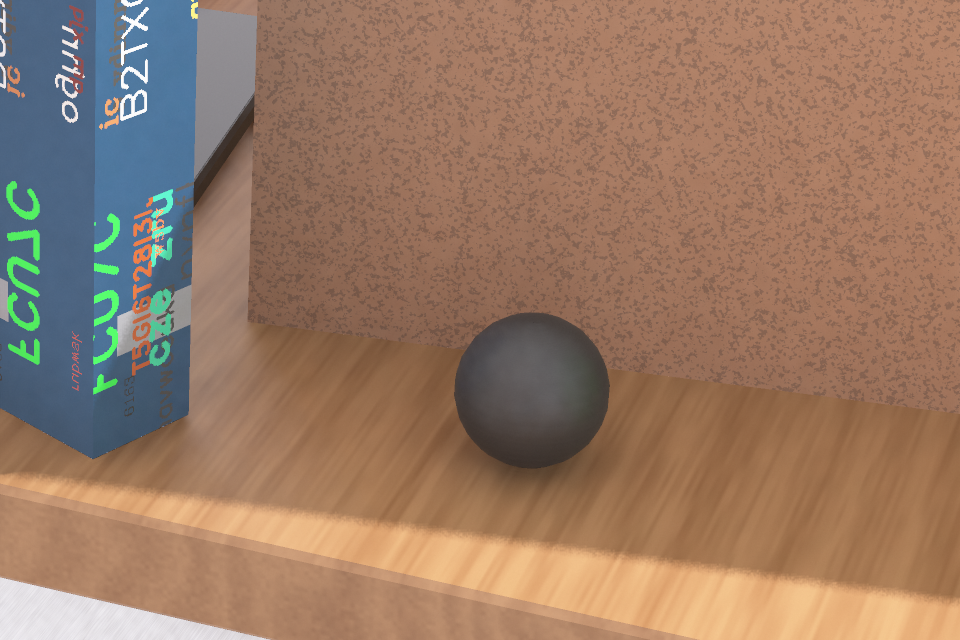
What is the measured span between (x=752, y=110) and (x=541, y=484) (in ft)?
0.40

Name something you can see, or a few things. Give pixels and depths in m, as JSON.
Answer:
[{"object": "ball", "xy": [532, 390], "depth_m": 0.878}]

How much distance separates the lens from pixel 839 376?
3.107 feet

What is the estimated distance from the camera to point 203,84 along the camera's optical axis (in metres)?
1.10

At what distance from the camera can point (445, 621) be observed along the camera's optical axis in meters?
0.85

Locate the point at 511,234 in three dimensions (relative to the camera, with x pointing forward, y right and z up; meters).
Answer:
(0.942, 0.009, 0.025)

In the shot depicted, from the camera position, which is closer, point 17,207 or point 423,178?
point 17,207

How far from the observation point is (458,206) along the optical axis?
37.04 inches

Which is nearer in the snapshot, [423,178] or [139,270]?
[139,270]

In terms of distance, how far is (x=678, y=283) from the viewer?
0.94 meters

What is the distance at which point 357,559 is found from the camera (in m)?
0.86

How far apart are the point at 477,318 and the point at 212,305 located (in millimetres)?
82

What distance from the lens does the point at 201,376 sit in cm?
93.8

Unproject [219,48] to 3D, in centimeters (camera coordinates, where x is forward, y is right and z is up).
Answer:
(112.6, -9.0, 9.4)

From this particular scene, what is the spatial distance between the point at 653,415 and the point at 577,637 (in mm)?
110

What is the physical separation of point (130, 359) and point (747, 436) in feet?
0.58

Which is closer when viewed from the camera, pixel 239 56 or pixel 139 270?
pixel 139 270

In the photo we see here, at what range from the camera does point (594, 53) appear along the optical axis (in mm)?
912
